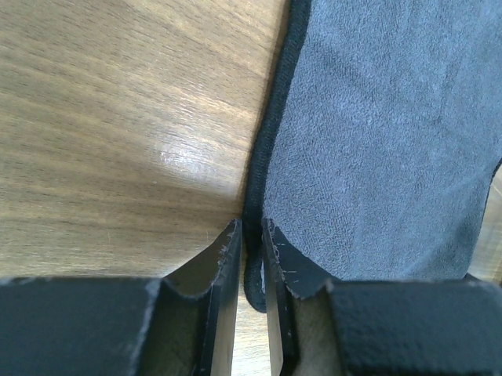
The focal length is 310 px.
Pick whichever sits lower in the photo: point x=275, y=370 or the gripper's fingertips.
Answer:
Point x=275, y=370
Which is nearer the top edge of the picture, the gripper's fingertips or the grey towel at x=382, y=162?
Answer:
The grey towel at x=382, y=162
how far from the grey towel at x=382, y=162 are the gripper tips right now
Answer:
Roughly 10.2cm
